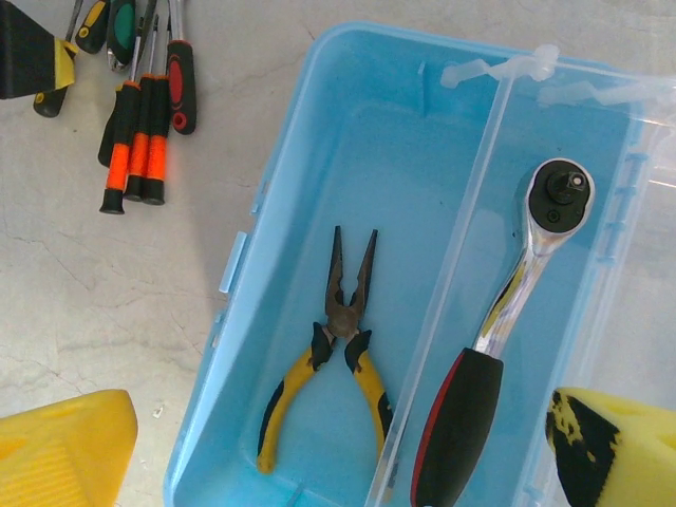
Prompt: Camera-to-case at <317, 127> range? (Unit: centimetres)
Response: About 23.5 centimetres from the camera.

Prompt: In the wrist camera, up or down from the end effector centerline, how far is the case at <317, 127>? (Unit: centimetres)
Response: Roughly 3.4 centimetres up.

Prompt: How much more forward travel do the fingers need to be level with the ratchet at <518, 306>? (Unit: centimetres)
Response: Estimated 7.1 centimetres.

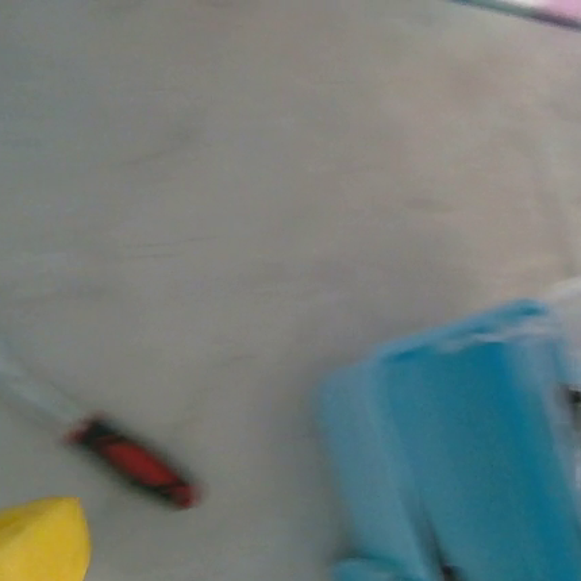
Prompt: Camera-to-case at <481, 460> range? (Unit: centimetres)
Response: About 37.1 centimetres from the camera.

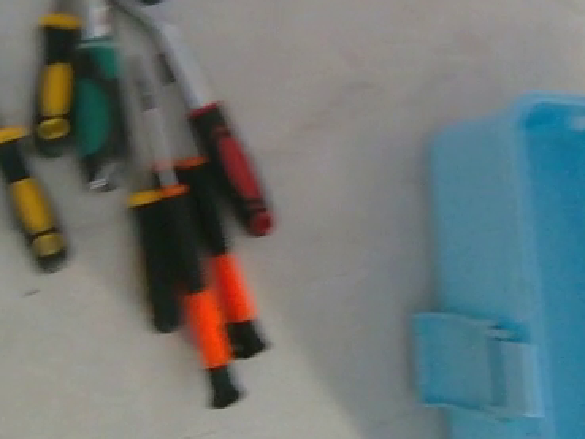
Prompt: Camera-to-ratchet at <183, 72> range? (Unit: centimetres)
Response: About 29.0 centimetres from the camera.

